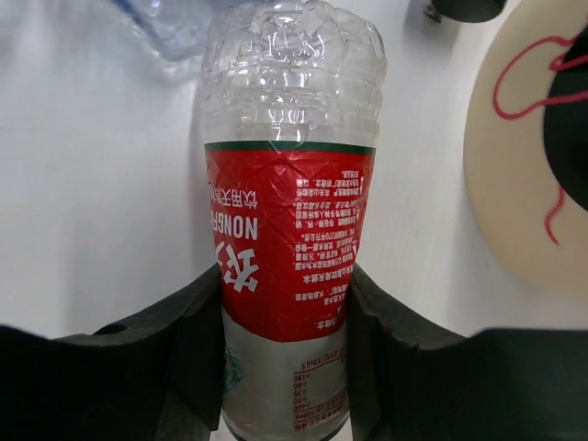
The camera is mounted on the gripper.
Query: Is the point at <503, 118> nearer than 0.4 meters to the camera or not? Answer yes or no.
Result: Yes
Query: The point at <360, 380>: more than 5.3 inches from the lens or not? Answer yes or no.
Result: No
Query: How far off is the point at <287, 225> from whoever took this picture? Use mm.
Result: The depth of the point at <287, 225> is 99 millimeters.
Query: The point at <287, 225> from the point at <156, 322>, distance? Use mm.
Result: In the real scene, the point at <287, 225> and the point at <156, 322> are separated by 40 millimeters, point to point.
